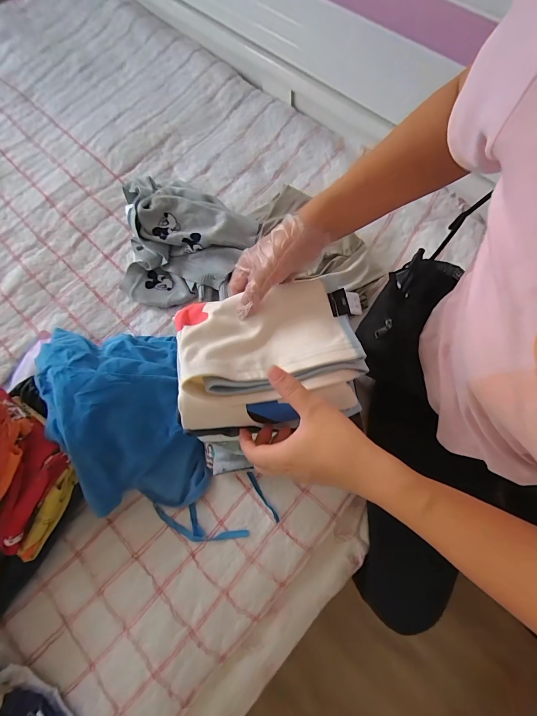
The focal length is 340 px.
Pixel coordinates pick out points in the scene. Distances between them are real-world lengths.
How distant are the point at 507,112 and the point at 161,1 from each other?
1025 millimetres

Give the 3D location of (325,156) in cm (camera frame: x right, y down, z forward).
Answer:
(12.6, -44.5, 74.4)

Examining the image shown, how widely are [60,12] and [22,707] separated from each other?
4.678ft

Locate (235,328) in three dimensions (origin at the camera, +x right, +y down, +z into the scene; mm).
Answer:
(-35, -31, 358)

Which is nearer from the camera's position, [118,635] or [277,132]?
[118,635]

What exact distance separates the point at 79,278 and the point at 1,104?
1.733ft

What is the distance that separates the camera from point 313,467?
0.888ft

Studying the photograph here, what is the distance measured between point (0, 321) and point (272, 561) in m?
0.636

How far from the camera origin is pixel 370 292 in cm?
62.2

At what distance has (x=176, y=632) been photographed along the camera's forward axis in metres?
0.465

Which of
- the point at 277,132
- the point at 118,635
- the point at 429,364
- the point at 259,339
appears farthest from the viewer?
the point at 277,132

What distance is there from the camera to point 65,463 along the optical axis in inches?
17.89

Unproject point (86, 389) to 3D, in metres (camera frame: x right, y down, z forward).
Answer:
(-0.251, 0.044, 0.464)

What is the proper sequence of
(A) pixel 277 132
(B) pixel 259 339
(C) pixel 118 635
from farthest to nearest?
(A) pixel 277 132
(C) pixel 118 635
(B) pixel 259 339

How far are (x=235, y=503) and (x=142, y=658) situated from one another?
22.8 cm

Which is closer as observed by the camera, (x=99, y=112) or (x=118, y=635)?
(x=118, y=635)

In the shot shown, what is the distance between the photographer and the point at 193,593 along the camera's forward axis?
48.1 centimetres

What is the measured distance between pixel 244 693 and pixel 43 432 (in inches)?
18.30

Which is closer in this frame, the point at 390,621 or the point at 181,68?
the point at 390,621

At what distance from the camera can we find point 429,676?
0.847 meters

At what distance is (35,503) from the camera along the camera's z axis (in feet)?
1.472

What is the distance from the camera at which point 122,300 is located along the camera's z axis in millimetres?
639

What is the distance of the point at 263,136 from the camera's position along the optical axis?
758mm
